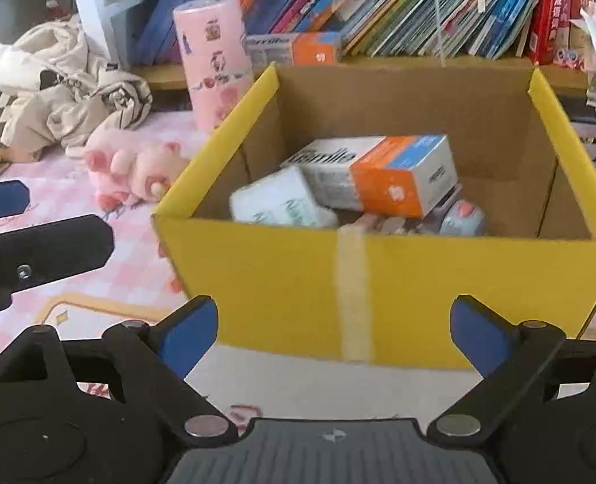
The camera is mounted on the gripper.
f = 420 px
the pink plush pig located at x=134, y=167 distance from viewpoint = 39.8 cm
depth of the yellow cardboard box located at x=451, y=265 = 18.7 cm
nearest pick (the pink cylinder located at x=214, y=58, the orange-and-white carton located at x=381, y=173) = The orange-and-white carton
